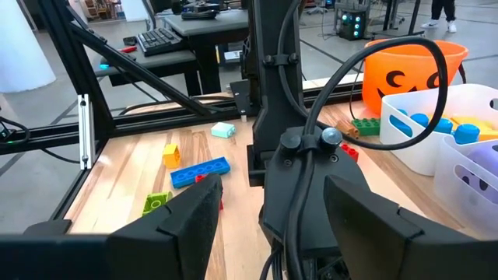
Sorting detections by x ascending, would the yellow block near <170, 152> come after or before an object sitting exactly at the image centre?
Before
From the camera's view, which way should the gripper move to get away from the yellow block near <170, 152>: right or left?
Right
